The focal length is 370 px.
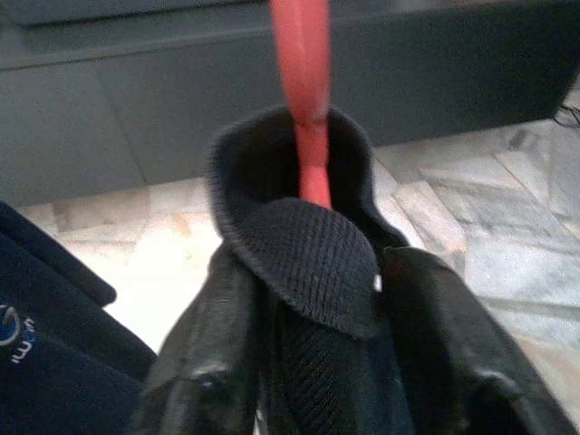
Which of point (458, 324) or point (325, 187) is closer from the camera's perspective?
point (458, 324)

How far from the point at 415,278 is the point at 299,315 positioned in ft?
0.086

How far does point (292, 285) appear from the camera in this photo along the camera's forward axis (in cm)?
7.1

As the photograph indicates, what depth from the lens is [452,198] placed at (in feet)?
3.791

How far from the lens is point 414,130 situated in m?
0.970

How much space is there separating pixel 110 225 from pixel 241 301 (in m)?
1.209

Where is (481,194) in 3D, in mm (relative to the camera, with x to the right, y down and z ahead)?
(600, -72, 1159)

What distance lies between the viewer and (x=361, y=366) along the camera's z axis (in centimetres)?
7.8

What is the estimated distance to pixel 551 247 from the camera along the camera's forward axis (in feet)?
3.324

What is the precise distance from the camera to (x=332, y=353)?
0.241 feet

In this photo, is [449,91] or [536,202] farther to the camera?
[536,202]

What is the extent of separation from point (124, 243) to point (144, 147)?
1.199 ft

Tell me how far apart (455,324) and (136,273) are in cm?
105.8

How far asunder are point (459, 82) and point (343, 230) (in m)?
0.964

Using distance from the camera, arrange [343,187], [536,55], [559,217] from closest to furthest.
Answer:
[343,187] → [536,55] → [559,217]

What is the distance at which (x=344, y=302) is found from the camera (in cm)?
7.6

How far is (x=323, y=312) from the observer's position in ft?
0.238

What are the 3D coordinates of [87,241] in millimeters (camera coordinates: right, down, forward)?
(-616, 74, 1097)

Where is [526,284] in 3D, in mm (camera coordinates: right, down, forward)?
(606, 174, 942)

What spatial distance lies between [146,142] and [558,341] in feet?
3.481

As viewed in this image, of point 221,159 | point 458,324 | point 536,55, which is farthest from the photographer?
point 536,55

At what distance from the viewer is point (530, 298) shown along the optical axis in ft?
3.002

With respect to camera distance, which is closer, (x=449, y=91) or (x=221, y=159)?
(x=221, y=159)
